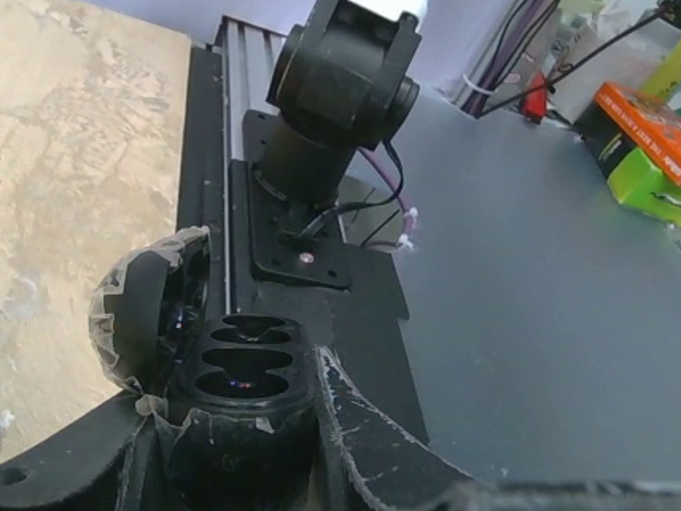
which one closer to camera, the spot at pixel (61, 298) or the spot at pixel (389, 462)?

the spot at pixel (389, 462)

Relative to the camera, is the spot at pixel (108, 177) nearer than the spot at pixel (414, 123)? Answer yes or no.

yes

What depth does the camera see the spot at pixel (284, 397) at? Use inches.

about 3.9 in

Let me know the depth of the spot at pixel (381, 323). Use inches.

about 16.2 in

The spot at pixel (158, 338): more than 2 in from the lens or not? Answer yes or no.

yes

